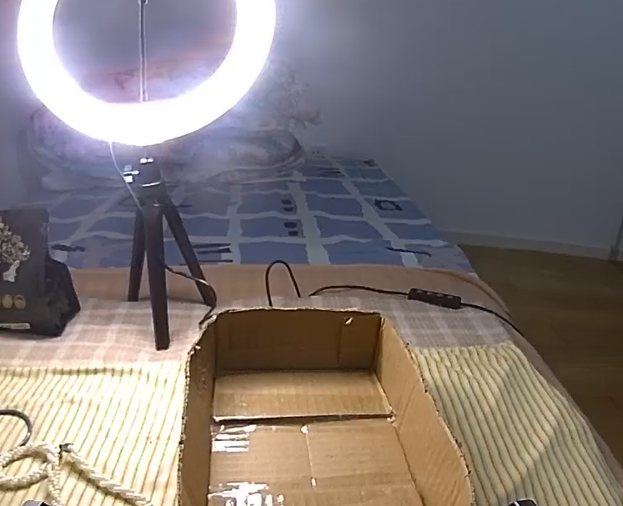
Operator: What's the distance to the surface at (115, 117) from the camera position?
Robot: 499 mm
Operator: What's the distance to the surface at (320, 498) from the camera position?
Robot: 331 mm
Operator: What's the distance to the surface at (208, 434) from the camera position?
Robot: 377 mm
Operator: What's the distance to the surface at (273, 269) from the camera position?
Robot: 730 mm
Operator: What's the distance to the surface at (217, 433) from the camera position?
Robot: 389 mm
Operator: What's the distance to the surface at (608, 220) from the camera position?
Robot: 1948 mm
